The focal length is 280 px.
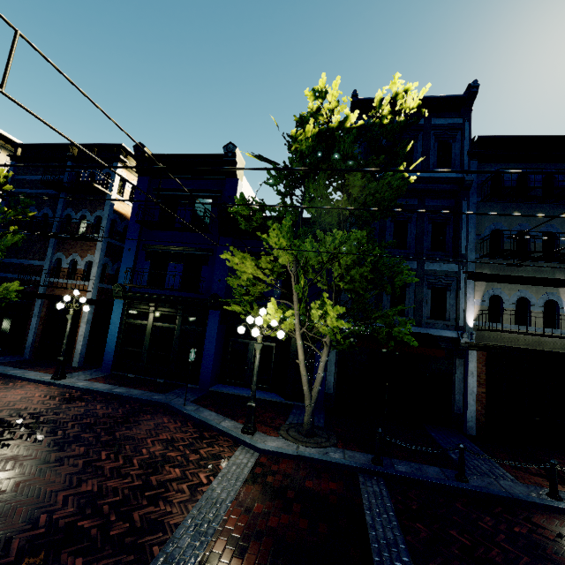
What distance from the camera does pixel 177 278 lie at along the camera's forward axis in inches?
545

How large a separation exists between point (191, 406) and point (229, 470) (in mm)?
4124

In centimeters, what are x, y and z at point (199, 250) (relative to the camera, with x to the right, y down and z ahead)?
(-404, -156, 1367)

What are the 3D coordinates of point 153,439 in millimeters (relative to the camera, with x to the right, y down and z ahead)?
(-3484, 4221, 7609)

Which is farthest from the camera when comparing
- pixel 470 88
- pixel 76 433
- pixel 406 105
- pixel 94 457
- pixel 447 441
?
pixel 470 88

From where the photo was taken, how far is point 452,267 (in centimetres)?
1184

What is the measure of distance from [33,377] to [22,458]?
6947 millimetres

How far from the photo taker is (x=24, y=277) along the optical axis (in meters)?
14.4

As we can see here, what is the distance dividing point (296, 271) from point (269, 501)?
554cm

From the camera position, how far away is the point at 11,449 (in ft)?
20.8

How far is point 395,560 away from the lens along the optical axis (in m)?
4.47

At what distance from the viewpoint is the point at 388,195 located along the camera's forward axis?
887cm

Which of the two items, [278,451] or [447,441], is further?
[447,441]

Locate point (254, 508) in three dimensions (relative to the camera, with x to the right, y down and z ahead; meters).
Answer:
(-0.52, 4.24, 5.31)

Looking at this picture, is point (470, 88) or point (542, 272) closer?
point (542, 272)

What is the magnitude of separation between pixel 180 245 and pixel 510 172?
44.6ft

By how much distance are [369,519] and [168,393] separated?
865cm

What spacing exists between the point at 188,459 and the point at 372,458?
184 inches

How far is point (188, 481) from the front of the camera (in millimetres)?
5918

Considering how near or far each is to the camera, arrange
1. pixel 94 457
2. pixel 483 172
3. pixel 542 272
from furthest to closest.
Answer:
1. pixel 542 272
2. pixel 94 457
3. pixel 483 172

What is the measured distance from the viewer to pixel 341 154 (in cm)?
780

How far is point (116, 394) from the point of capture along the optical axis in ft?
34.6

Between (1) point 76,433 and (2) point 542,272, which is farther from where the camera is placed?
(2) point 542,272
